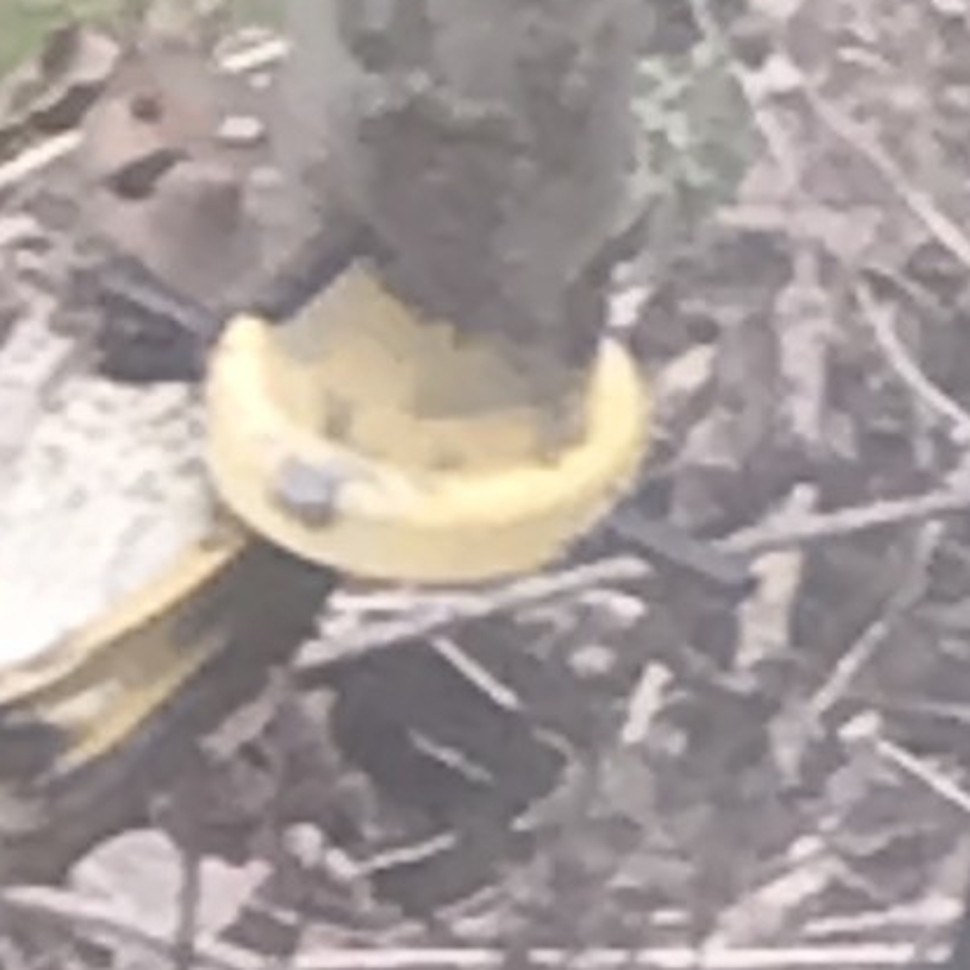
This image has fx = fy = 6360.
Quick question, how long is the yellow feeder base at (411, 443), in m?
I'd say 0.071 meters.
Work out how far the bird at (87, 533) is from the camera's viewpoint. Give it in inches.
Around 43.2 inches.
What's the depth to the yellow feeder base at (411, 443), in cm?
Estimated at 104.7 centimeters.
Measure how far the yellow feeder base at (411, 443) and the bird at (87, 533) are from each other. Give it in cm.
About 7.8 centimeters apart.
